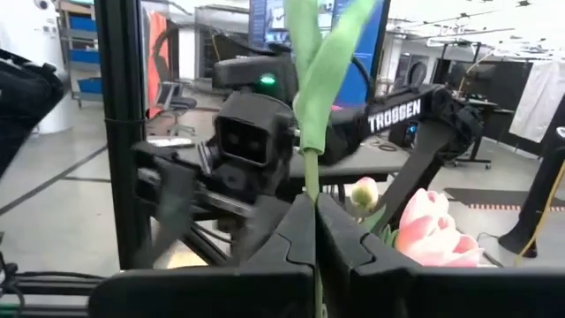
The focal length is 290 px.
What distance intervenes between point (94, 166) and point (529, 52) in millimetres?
5589

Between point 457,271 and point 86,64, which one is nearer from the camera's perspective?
point 457,271

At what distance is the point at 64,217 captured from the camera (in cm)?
203.1

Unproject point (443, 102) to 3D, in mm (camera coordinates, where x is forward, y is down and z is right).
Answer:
(398, -81, 221)

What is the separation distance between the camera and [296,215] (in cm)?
8.6

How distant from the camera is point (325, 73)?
0.364 ft

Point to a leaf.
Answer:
(331, 61)

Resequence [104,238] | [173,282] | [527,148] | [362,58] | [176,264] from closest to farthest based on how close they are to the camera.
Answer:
[173,282], [176,264], [362,58], [104,238], [527,148]

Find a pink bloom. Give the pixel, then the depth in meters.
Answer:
(431, 231), 0.189 meters

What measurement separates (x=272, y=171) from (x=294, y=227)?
0.160 metres

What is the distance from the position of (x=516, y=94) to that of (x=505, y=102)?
0.710ft

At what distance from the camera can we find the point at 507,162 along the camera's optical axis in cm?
431.2

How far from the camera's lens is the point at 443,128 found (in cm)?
41.6

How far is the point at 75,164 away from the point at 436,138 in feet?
10.990

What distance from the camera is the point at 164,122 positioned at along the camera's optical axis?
345.6 centimetres

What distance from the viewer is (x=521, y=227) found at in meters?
2.118

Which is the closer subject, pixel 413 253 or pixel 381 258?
pixel 381 258

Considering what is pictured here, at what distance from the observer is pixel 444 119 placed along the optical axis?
0.405m

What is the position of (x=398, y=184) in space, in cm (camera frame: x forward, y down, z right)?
(41.1, 3.4, 16.2)
